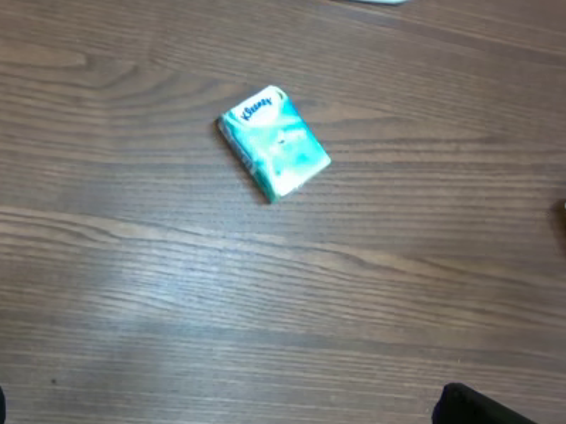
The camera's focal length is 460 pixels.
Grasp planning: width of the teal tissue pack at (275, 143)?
Close to 5.6cm.

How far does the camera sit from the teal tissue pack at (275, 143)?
It's about 33.7cm away.

